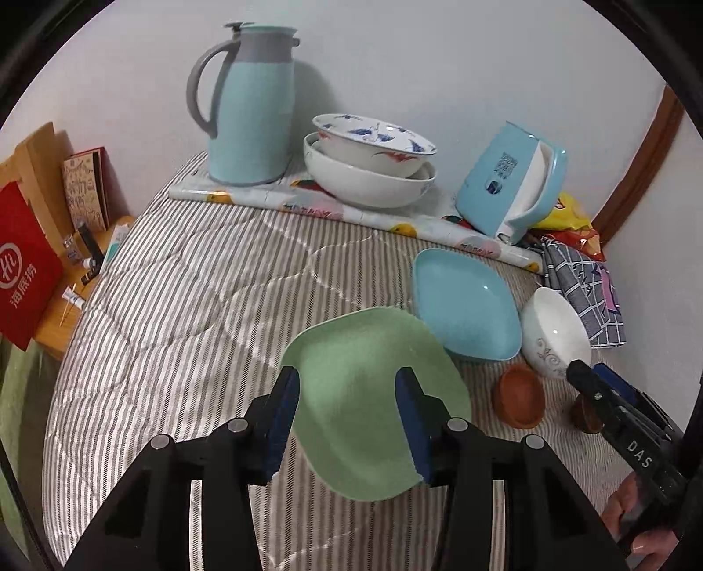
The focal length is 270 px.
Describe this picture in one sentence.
A black two-fingered gripper is held over a surface covered in striped quilted fabric, with plates, bowls, a tall jug and other household items laid out on it.
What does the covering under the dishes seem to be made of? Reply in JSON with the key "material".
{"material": "fabric"}
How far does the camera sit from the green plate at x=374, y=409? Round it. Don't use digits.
twenty centimetres
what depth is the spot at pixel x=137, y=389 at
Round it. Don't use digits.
seventeen centimetres
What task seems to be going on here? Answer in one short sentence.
Someone seems to be using a gripper to handle or arrange dishes.
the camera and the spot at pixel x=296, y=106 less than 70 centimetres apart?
yes
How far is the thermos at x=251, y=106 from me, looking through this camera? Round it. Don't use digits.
twenty-five centimetres
